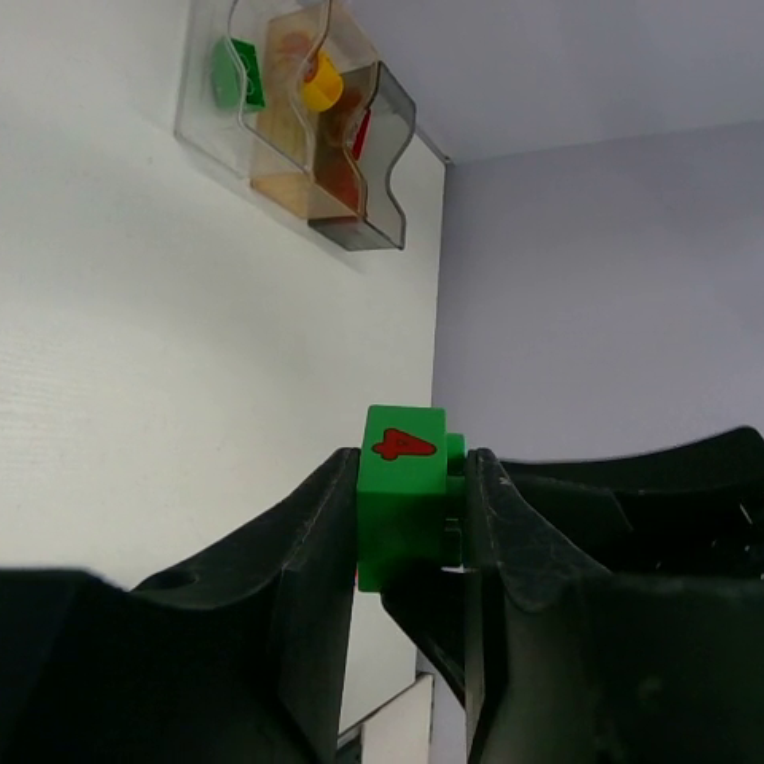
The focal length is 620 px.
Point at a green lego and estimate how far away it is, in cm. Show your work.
Pixel: (398, 510)
Edge pixels: (408, 568), (413, 407)
Apparent size = √((413 - 408)² + (568 - 407)²) = 161 px
Real size ≈ 3.6 cm
Distance = focal length × real size / apparent size = 620 × 3.6 / 161 = 13.9 cm
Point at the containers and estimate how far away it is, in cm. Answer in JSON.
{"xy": [309, 134], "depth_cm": 55.6}
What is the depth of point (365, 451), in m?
0.13
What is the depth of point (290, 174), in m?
0.48
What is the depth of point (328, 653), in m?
0.10
